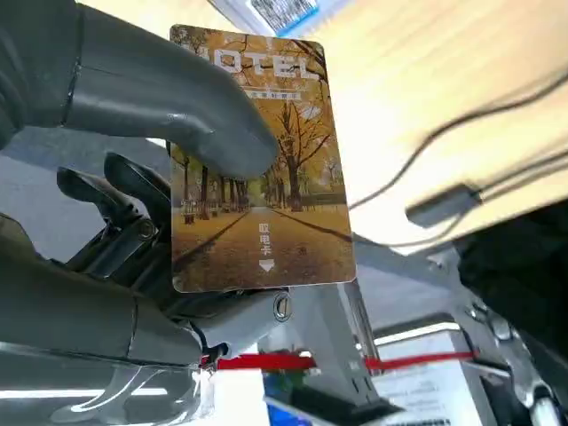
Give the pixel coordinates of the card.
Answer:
[287, 200]

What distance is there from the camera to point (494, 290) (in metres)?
0.774

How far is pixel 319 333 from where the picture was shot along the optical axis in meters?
1.363

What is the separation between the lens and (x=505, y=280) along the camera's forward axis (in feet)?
2.518

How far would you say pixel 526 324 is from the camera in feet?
2.420

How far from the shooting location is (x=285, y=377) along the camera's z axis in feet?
4.314
